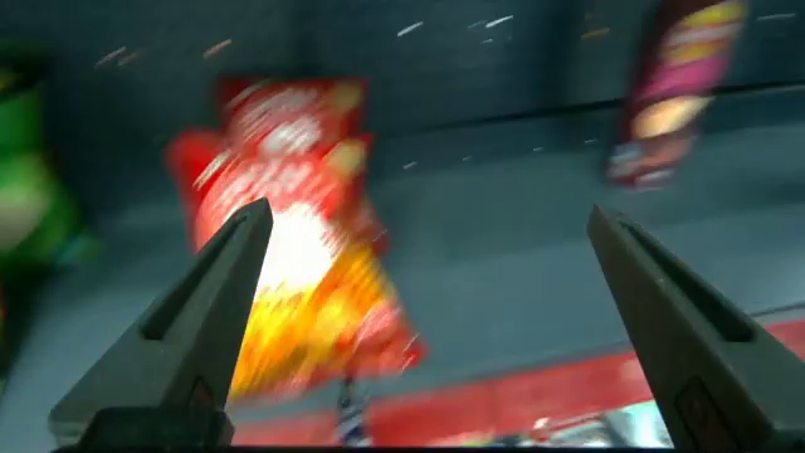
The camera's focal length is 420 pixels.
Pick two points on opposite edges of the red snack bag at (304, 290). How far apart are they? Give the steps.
True size ≈ 14.7 cm
Edge pixels: (270, 158), (327, 378)
Size in the image = √((327 - 270)² + (378 - 158)²) = 227 px
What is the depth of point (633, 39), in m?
0.465
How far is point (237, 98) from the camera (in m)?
0.375
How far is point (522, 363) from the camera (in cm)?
27.4
